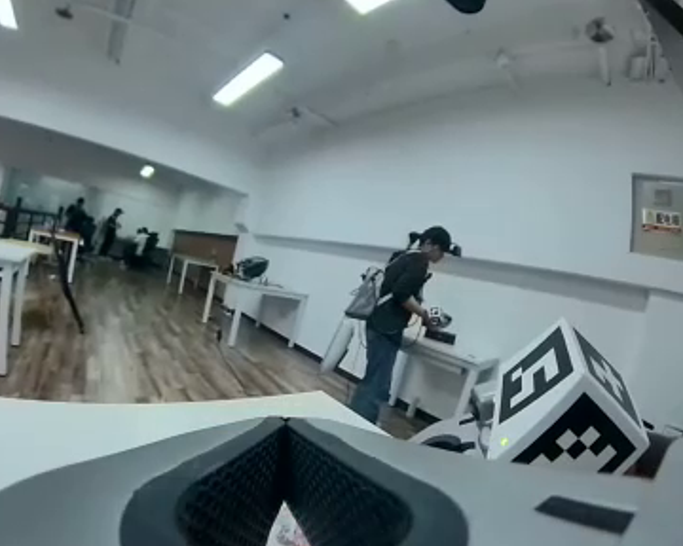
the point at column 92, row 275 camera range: 380.8 centimeters
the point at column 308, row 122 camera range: 380.8 centimeters
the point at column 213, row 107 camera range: 387.0 centimeters
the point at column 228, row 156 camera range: 426.9 centimeters
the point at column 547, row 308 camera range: 200.9 centimeters
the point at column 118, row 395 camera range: 132.4 centimeters
